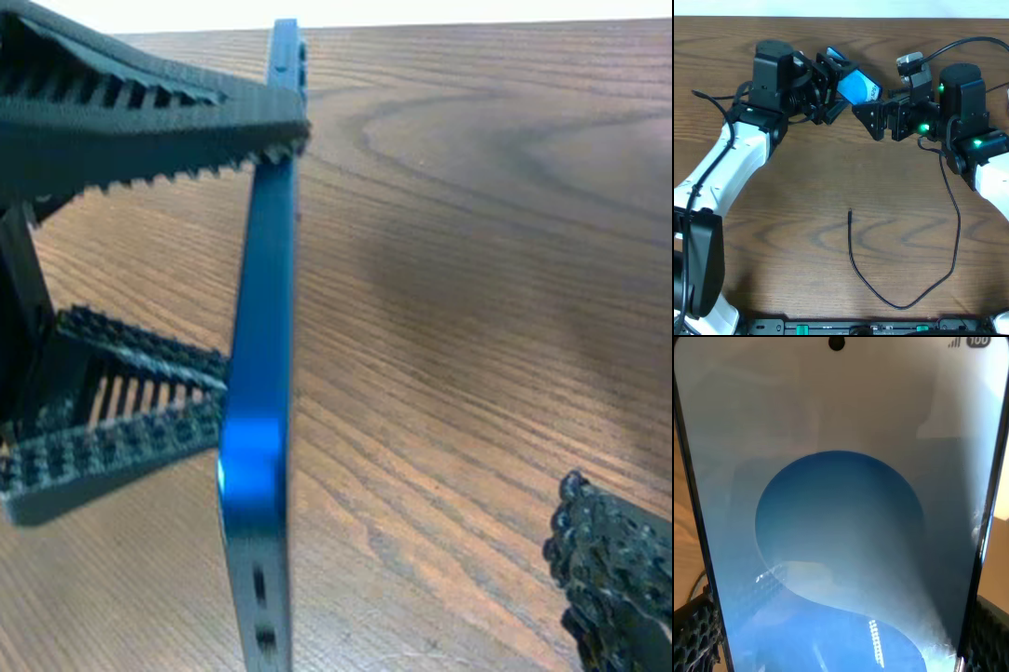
Which of the phone at column 262, row 374 and point column 202, row 150 is at the greater distance from the camera?
[A] point column 202, row 150 [B] the phone at column 262, row 374
-> [A]
Which of point column 383, row 196 and point column 663, row 216 is at the greater distance from the camera?
[A] point column 663, row 216 [B] point column 383, row 196
-> [B]
Which of point column 165, row 225 and point column 620, row 73 is at the greater distance from the camera?
[A] point column 620, row 73 [B] point column 165, row 225
-> [B]
Which of point column 195, row 276 and point column 577, row 541 is at the greater distance from the camera?
[A] point column 577, row 541 [B] point column 195, row 276
-> [B]
